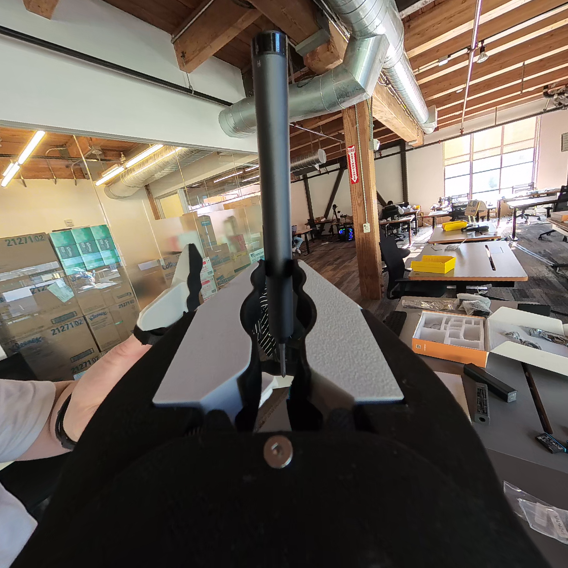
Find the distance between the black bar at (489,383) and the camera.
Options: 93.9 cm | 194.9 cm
93.9 cm
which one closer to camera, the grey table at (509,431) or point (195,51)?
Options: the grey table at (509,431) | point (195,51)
the grey table at (509,431)
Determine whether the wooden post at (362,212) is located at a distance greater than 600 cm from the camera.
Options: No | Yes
No
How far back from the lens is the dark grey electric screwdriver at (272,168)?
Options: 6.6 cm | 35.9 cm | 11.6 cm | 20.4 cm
11.6 cm
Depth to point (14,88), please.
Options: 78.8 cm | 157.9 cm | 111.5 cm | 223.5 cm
157.9 cm
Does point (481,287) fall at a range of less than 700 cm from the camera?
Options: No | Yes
Yes
